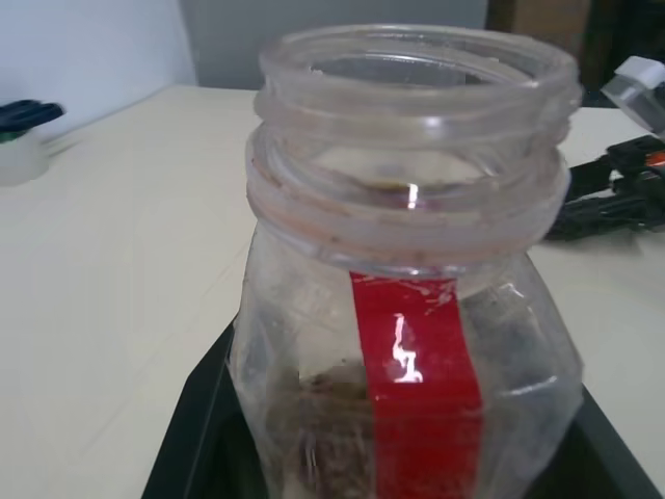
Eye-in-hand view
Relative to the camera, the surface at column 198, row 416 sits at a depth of 2.4 inches.
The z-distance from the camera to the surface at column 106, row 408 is 8.9 inches.
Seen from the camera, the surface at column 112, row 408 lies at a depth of 8.9 inches.
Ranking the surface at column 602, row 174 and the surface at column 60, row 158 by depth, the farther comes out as the surface at column 60, row 158.
